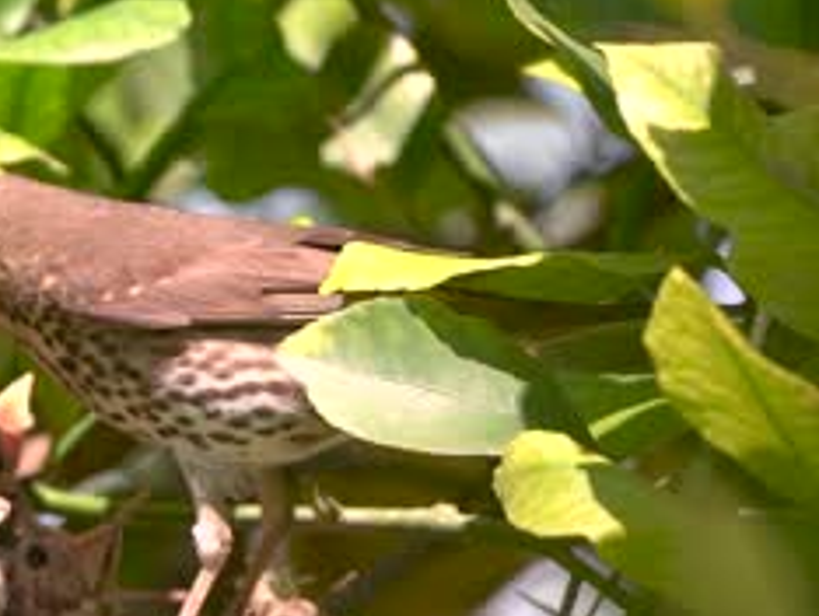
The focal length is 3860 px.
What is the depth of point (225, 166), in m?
0.96
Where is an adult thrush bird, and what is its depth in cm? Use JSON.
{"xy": [148, 337], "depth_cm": 93.3}
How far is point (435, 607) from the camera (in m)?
0.92
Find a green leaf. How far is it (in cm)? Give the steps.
Location: (498, 274)
Edge pixels: (330, 267), (663, 274)
Apparent size = sqrt((663 - 330)^2 + (274 - 267)^2) = 333 px
Real size ≈ 6.1 cm
Distance from the camera = focal length * real size / apparent size = 3860 * 6.1 / 333 = 70.7 cm
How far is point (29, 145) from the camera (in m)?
0.91
